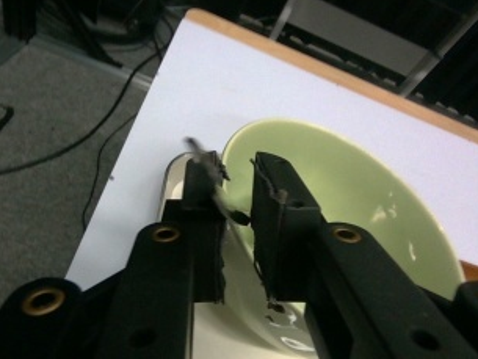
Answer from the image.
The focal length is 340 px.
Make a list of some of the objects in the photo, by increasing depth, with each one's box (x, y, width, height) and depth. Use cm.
silver metal object: [30, 34, 122, 57]; 130.3 cm
black cable: [105, 41, 45, 14]; 141.9 cm

